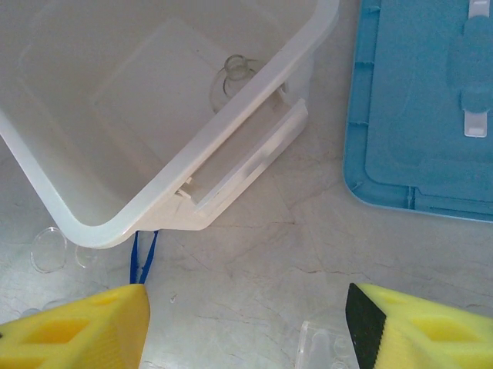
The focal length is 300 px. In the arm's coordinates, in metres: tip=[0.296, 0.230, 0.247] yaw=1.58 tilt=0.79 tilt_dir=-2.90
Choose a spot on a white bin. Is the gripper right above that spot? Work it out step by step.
White bin: at (112, 130)
Spot straight below the gripper: (299, 286)
Error right in the picture: about -0.240 m
Error up in the picture: about 0.205 m
Picture right, in the arm's axes = (cos(yaw), sin(yaw)) = (cos(1.58), sin(1.58)) = (-0.009, 1.000)
Picture up, in the arm's axes = (-sin(yaw), cos(yaw)) = (-1.000, -0.009)
Move = error right * picture right + error up * picture up = -0.240 * (-0.009, 1.000) + 0.205 * (-1.000, -0.009) = (-0.203, -0.242) m
Target = tip + move = (0.296, 0.230) + (-0.203, -0.242) = (0.093, -0.012) m
Length of the move = sqrt((-0.203)^2 + (-0.242)^2) = 0.316 m
Lined up (within 0.02 m)? 0.316 >= 0.02, so no
